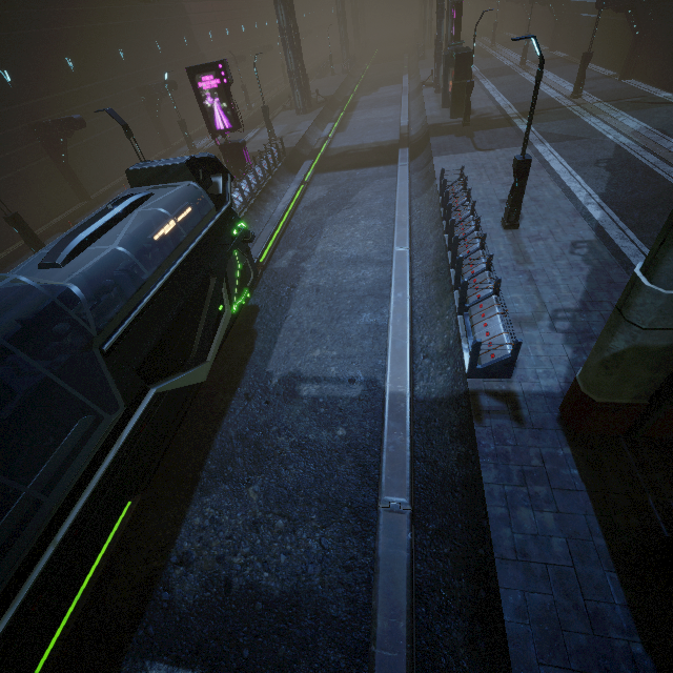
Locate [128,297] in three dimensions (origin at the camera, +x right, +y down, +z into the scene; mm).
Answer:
(-4752, -902, 7699)

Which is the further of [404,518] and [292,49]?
[292,49]

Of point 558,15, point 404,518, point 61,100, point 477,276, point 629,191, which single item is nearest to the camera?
point 404,518

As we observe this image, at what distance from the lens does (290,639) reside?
6.19m

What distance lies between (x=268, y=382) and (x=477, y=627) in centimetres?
763

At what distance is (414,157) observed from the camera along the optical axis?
2289cm

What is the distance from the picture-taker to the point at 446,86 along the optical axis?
2608 cm

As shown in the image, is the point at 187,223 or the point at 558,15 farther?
the point at 558,15

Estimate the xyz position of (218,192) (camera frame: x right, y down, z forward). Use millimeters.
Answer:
(-3647, -4426, 10375)

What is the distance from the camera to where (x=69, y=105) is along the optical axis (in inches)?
932

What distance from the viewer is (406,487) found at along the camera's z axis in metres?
7.07

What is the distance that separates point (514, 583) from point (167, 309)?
8534 mm

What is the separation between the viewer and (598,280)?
10102mm

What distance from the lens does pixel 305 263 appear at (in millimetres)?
15547

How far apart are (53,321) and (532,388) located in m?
11.2

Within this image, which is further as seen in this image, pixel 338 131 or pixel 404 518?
pixel 338 131

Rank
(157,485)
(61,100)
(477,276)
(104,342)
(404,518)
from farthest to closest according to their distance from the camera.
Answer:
(61,100) → (477,276) → (157,485) → (404,518) → (104,342)

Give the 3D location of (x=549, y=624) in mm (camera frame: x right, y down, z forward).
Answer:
(3174, 4287, 5016)

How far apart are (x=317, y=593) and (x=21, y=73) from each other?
1264 inches

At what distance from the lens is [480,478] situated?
22.1 feet

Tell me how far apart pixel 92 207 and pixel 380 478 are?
87.1 ft

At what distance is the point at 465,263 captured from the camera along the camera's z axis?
1108 cm

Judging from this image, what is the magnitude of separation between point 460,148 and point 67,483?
2300 cm
